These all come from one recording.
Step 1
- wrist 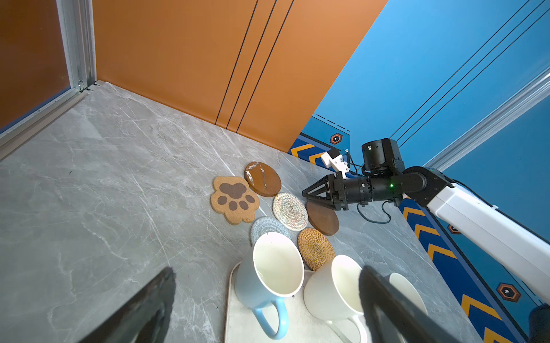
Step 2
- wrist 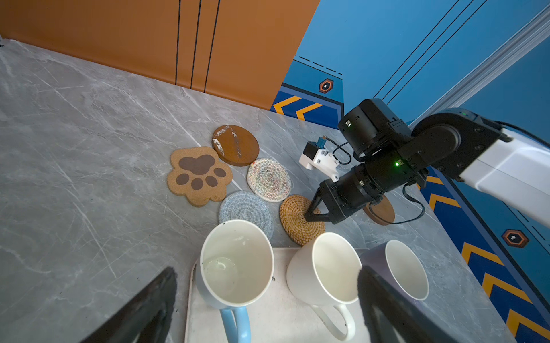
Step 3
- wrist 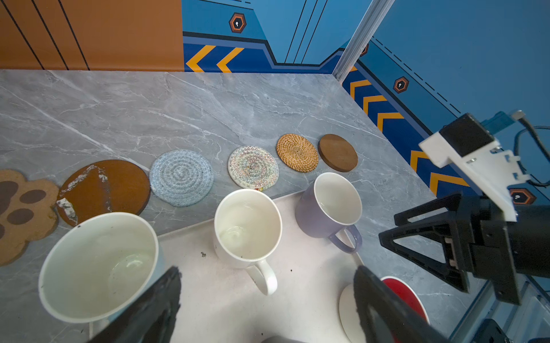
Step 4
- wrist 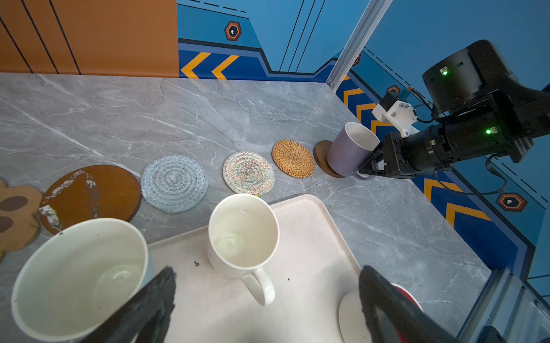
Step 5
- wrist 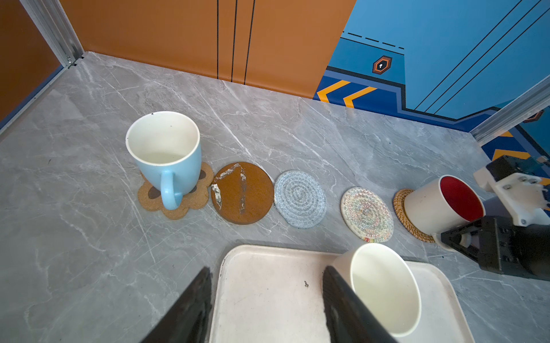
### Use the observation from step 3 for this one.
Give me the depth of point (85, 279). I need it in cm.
19.7

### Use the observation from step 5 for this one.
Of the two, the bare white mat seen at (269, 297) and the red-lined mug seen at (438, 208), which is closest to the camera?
bare white mat

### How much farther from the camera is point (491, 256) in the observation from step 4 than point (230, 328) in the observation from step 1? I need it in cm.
22.2

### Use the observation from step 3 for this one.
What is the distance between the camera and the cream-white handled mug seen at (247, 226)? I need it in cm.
30.6

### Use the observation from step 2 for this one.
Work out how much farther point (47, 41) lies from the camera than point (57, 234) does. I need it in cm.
16.3

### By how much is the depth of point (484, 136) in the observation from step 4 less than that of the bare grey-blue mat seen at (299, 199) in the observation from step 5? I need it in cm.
12.3

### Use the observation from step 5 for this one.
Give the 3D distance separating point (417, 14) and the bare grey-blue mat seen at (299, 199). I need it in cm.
44.7

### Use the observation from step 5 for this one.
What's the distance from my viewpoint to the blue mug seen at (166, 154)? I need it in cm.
30.2

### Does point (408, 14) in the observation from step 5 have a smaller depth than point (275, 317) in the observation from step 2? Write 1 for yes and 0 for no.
0

